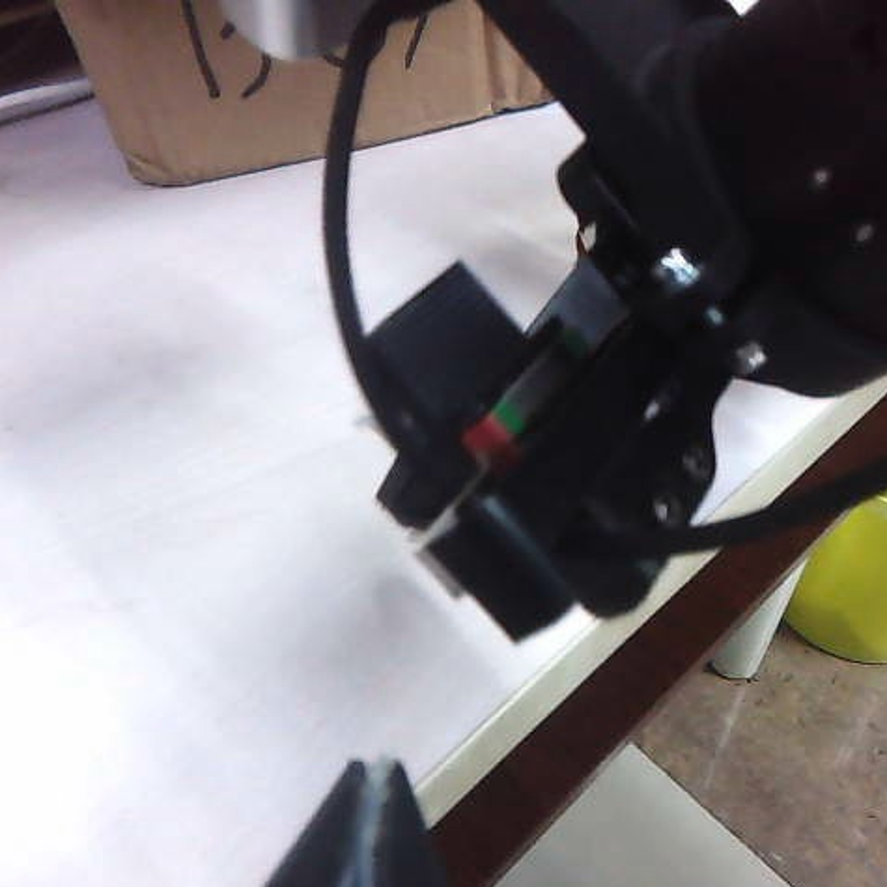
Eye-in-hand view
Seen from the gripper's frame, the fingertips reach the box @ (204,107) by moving 8.8 cm to the left, 3.8 cm up and 27.0 cm forward.
